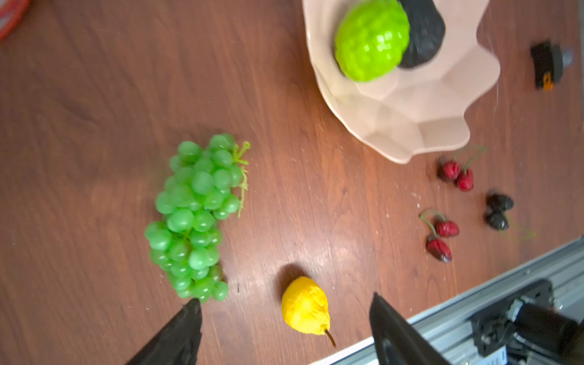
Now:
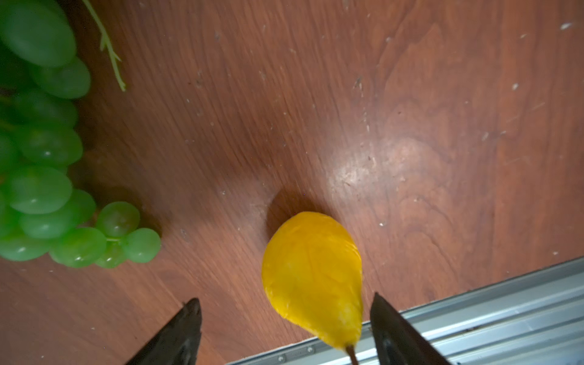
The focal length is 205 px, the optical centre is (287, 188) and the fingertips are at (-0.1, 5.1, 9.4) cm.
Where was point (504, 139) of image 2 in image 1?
[377, 251]
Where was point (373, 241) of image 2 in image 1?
[330, 297]
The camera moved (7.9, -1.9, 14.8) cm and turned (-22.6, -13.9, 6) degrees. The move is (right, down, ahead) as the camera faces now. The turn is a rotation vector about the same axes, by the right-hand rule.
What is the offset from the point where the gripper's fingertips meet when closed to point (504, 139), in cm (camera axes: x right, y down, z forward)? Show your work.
In image 1: (377, 251)
Lens distortion: small
Without the rotation = (377, 251) rotated by (22.6, 13.9, -6) degrees = (443, 157)
Shift in x = 443 - 504 = -61 px
Pixels from centre = 443 - 287 = 156 px
Depth = (focal length · move right - pixels from centre · move ahead) / shift = (205 · 7.9 - 156 · 14.8) / (-61) = (1619.5 - 2308.8) / (-61) = -689.3 / (-61) = 11.3 cm
Right of the camera = (x - centre x) · depth / focal length = (504 - 287) · 11.3 / 205 = 12.0 cm
Down from the camera = (y - centre y) · depth / focal length = (139 - 188) · 11.3 / 205 = -2.7 cm
From the fingertips = (right, down, depth) - fingertips = (12.0, -2.7, 11.3) - (-0.1, 5.1, 9.4) = (12.1, -7.8, 1.9) cm
Between the fingers? no
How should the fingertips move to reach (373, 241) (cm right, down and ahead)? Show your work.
In image 1: (330, 297)
Lens distortion: small, but non-square pixels can throw off triangulation
Depth by eye ≈ 14.3 cm
Right of the camera ≈ 6.0 cm
Down from the camera ≈ 3.4 cm
From the fingertips = (right, down, depth) - fingertips = (6.0, 3.4, 14.3) - (-0.1, 5.1, 9.4) = (6.1, -1.7, 4.9) cm
Between the fingers? no
